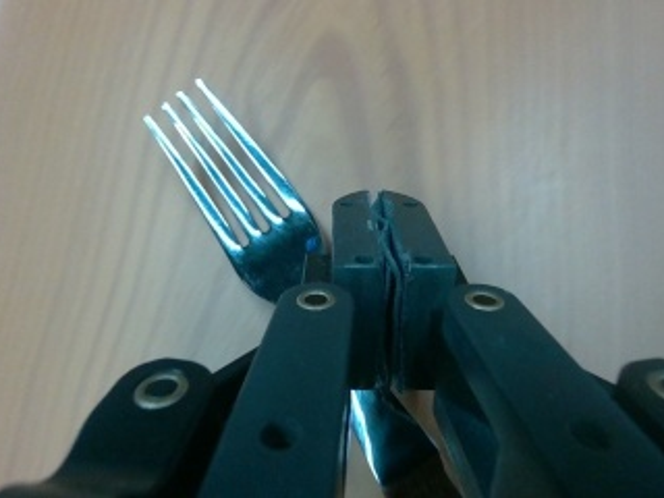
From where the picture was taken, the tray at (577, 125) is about 10.9 centimetres away.
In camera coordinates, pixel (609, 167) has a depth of 10.5 centimetres.
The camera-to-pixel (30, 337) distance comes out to 12.9 centimetres.
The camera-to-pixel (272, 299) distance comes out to 11.3 centimetres.
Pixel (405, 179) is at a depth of 11.5 centimetres.
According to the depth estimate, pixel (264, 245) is 11.9 centimetres from the camera.
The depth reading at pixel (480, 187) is 11.1 centimetres.
